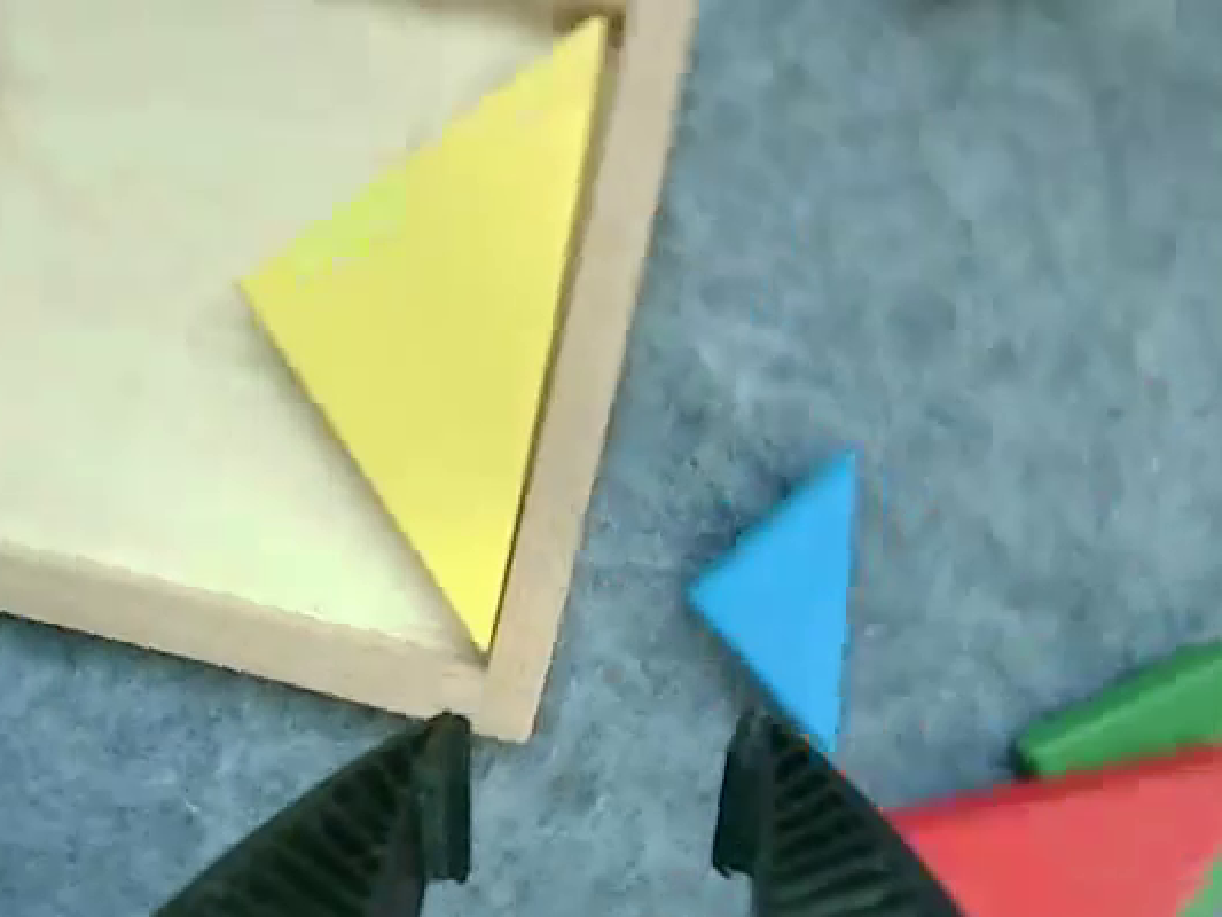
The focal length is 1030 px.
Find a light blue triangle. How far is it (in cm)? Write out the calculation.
Location: (773, 597)
Endpoints: (690, 592), (846, 602)
Span in pixels = √((846 - 690)² + (602 - 592)²) = 156 px
Physical span ≈ 2.4 cm
Depth = focal length · physical span / span in pixels = 1030 · 2.4 / 156 = 15.8 cm
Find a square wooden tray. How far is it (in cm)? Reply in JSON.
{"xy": [74, 441], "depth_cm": 17.2}
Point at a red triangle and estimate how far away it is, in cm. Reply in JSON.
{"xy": [1074, 872], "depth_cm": 15.9}
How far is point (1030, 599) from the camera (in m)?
0.167
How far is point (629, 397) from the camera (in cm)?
16.8
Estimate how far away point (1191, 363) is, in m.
0.161
